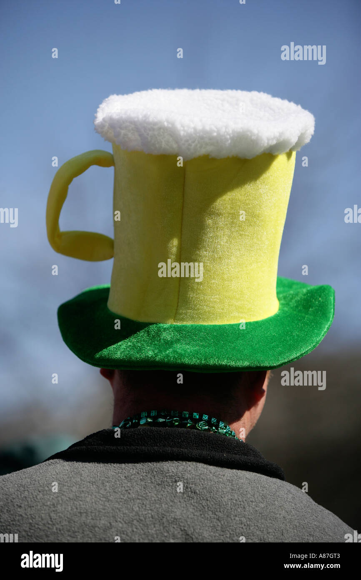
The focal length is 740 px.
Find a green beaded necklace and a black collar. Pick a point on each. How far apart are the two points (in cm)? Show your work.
Green beaded necklace: at (177, 422), depth ≈ 75.3 cm
Black collar: at (169, 449), depth ≈ 72.7 cm
Gap in the image plane ≈ 2.4 cm
Depth gap = 75.3 − 72.7 = 2.6 cm
Straight-line distance = √(gap in the image plane² + depth gap²) = √(2.4² + 2.6²) = 3.5 cm
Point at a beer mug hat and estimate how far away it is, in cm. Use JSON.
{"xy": [192, 235], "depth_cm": 76.8}
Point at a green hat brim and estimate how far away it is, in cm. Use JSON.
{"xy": [197, 340], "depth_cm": 76.2}
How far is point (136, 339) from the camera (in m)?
0.777
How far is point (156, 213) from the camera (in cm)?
77.3
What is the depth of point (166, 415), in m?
0.762
